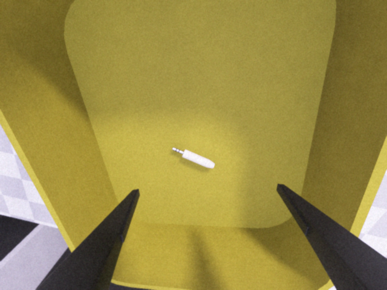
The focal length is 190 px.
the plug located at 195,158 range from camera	22.1 centimeters
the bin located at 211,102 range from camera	19.9 centimeters
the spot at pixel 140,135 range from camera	22.8 centimeters
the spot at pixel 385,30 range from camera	10.9 centimeters
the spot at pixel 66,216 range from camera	19.2 centimeters
